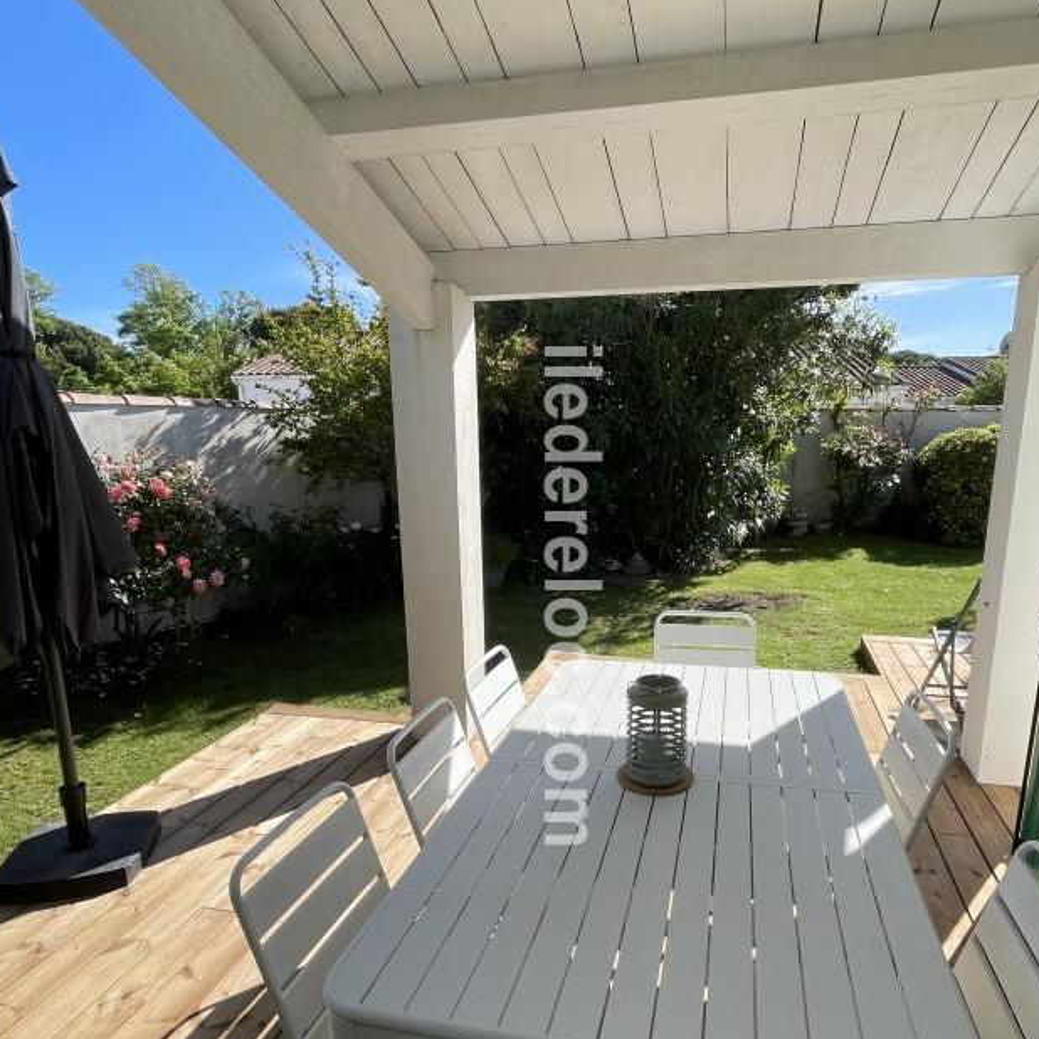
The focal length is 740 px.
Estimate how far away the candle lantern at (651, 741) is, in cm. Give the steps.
Edge pixels: (656, 673), (655, 795)
True size ≈ 30.7 cm
Size in the image = √((656 − 655)² + (795 − 673)²) = 122 px
Depth = focal length × true size ÷ size in the image = 740 × 30.7 ÷ 122 = 186.2 cm
